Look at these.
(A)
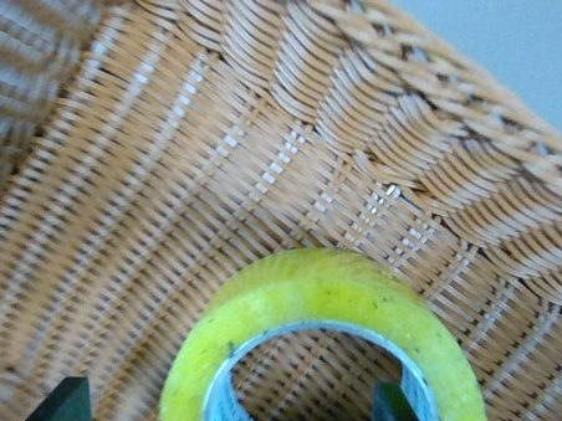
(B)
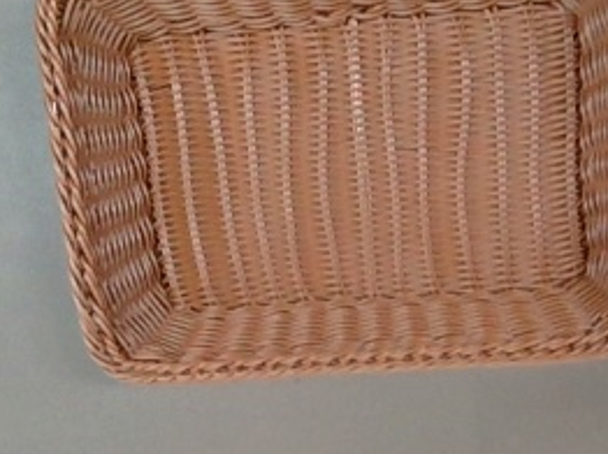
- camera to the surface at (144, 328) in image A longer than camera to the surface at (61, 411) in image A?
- Yep
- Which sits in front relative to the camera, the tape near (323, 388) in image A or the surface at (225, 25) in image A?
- The surface at (225, 25) in image A
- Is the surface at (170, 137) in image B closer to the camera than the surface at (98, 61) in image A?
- Nope
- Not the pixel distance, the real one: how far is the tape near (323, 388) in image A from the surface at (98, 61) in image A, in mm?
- 172 mm
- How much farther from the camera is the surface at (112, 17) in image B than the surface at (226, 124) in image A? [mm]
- 359 mm
